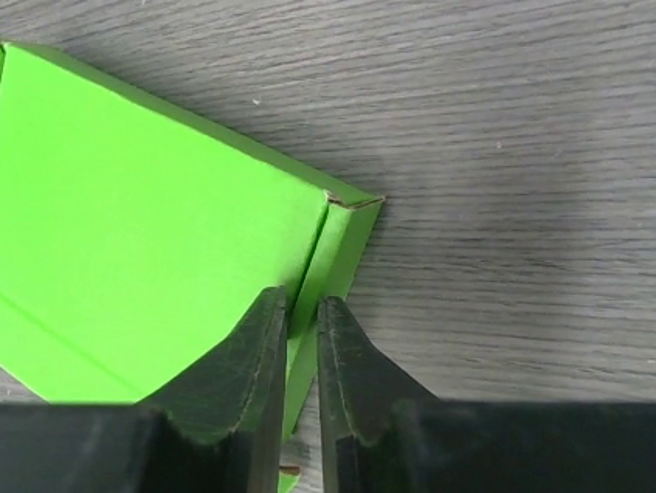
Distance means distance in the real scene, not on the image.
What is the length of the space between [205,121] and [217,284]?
0.165 feet

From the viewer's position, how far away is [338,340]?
0.109 m

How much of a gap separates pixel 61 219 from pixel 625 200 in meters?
0.151

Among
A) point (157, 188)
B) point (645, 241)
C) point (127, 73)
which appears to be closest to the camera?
point (645, 241)

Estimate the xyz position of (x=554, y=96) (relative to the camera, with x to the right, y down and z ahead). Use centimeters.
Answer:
(5.1, -3.4, 13.6)

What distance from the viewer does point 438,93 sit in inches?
5.85

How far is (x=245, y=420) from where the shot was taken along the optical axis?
0.073 metres

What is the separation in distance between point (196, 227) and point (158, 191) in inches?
0.59

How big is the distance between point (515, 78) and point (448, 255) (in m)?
0.045

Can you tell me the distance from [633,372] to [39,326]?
167 mm

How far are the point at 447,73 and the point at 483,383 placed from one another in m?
0.077

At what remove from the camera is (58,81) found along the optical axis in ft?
0.556

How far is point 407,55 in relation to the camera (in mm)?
150

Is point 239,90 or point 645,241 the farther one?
point 239,90

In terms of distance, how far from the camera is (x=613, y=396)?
0.141 m

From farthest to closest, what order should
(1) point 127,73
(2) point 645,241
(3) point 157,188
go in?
(1) point 127,73
(3) point 157,188
(2) point 645,241

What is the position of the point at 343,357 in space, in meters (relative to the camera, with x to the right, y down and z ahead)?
(0.002, 0.018, 0.100)

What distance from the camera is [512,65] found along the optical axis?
13.9 cm

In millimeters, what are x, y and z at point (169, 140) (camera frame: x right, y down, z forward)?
(-41, -28, 156)

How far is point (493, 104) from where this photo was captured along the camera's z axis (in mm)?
143

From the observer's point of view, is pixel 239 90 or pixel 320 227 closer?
pixel 320 227

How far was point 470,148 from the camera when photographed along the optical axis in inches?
5.78

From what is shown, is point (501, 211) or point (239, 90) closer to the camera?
point (501, 211)
